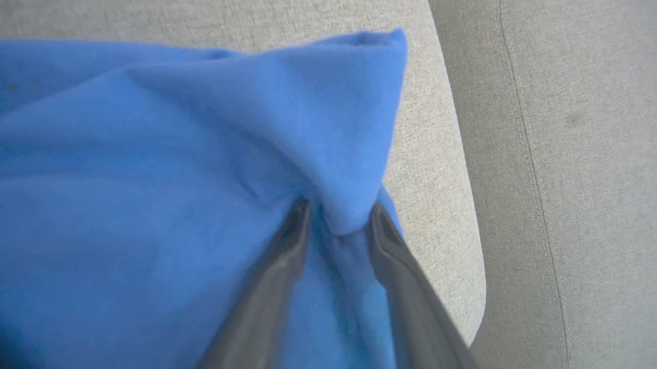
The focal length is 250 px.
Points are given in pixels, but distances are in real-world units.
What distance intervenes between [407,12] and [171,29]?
0.139 metres

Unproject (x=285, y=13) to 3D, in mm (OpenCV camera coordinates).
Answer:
(-22, -87, 128)

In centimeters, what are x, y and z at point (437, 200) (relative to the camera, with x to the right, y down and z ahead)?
(7.5, 1.2, 17.4)

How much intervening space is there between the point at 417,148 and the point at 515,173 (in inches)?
6.48

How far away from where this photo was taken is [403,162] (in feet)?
0.519

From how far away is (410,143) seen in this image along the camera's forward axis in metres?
0.161

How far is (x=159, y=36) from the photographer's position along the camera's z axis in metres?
0.107

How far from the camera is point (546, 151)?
24.2 centimetres

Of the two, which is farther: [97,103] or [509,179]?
[509,179]

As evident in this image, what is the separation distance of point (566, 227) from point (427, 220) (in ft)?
0.625

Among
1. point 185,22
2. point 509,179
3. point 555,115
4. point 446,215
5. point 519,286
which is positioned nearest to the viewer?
point 185,22

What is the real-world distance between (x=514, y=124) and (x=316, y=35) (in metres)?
0.224

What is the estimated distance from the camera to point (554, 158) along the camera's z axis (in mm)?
240

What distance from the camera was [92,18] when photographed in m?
0.098

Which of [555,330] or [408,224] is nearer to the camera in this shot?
[408,224]

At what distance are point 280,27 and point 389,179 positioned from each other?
102 millimetres

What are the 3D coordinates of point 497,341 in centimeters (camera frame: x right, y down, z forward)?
(21.0, 19.8, 30.9)

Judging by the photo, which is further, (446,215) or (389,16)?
(446,215)

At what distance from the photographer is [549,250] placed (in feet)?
0.851

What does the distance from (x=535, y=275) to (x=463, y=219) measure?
17.0cm

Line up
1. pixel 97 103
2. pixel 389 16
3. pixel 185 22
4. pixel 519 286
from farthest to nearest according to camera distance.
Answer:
pixel 519 286, pixel 389 16, pixel 185 22, pixel 97 103

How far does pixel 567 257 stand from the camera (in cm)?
25.3

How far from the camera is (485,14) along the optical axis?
237mm
